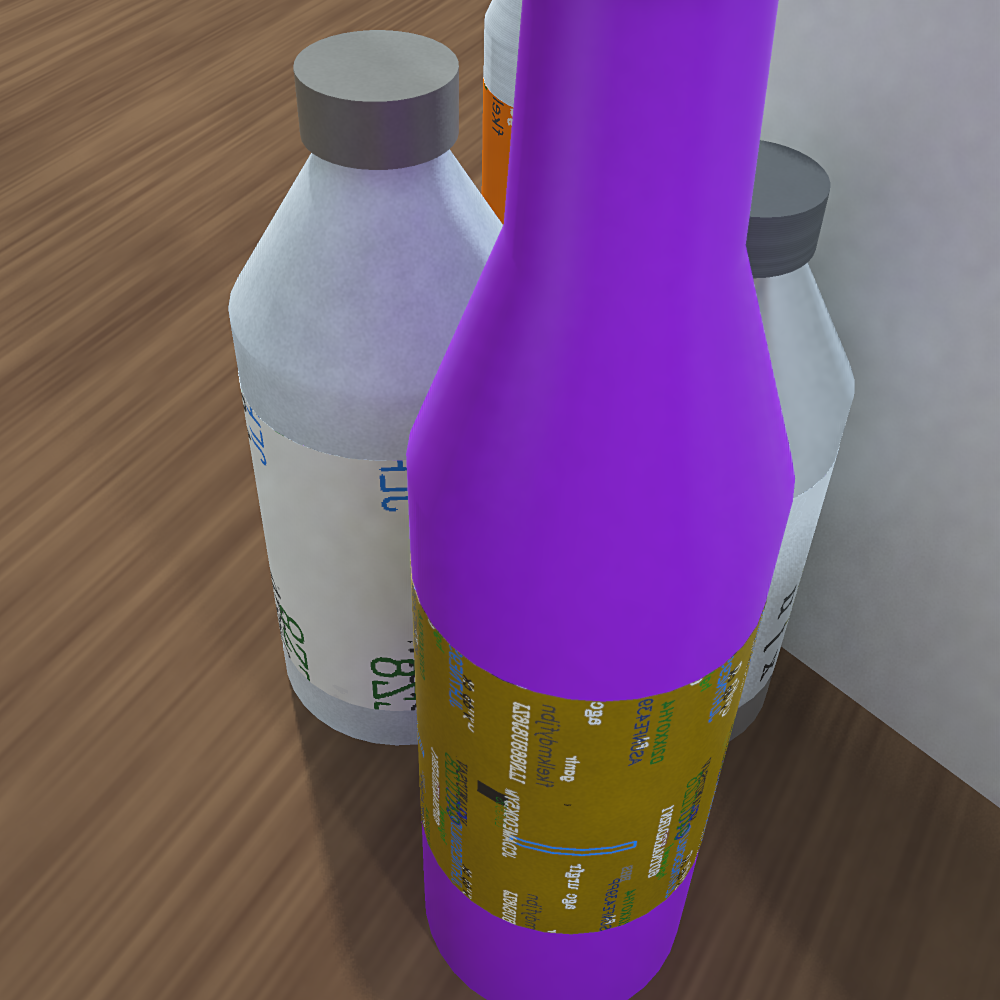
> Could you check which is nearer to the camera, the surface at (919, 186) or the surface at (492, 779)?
surface at (492, 779)
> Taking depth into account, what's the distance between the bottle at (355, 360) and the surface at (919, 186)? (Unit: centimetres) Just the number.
11.6
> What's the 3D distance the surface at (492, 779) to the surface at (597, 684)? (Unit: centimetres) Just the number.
3.6
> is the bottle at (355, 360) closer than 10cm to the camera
No.
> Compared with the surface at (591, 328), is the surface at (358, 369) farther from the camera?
Yes.
